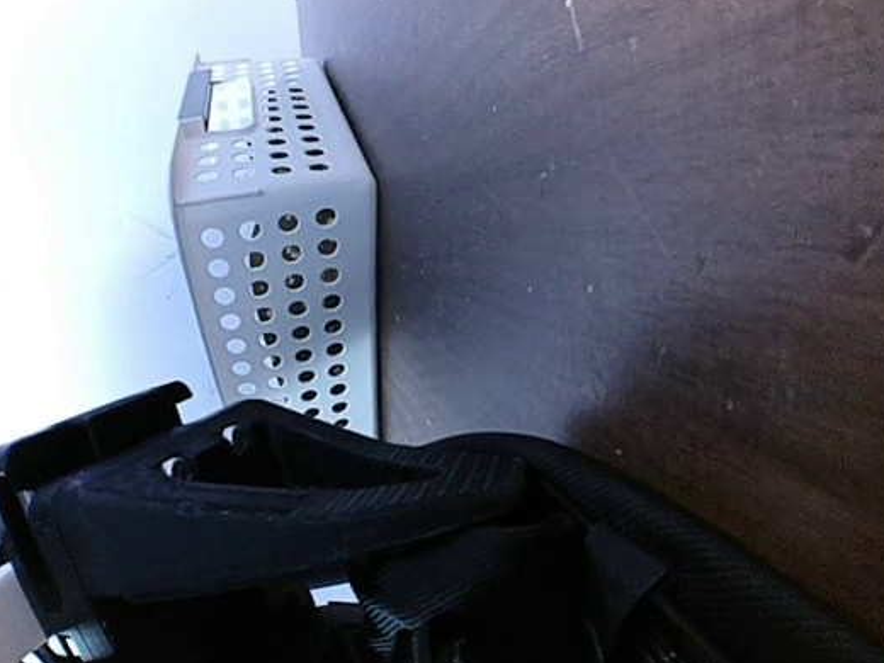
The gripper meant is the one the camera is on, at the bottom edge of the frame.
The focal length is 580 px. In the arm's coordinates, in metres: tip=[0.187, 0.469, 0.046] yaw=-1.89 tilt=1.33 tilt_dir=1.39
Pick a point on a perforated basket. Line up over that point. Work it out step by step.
Perforated basket: at (272, 177)
Going straight down, the gripper lands at: (594, 609)
Offset right in the picture ≈ -0.180 m
Offset up in the picture ≈ 0.038 m
Picture right, in the arm's axes = (cos(yaw), sin(yaw)) = (cos(-1.89), sin(-1.89)) = (-0.314, -0.949)
Picture up, in the arm's axes = (-sin(yaw), cos(yaw)) = (0.949, -0.314)
Move = offset right * picture right + offset up * picture up = -0.180 * (-0.314, -0.949) + 0.038 * (0.949, -0.314) = (0.093, 0.159) m
New position = tip + move = (0.187, 0.469) + (0.093, 0.159) = (0.280, 0.628) m
Length of the move = sqrt(0.093^2 + 0.159^2) = 0.184 m
Lined up to begin with (within 0.02 m)? 0.184 >= 0.02, so no
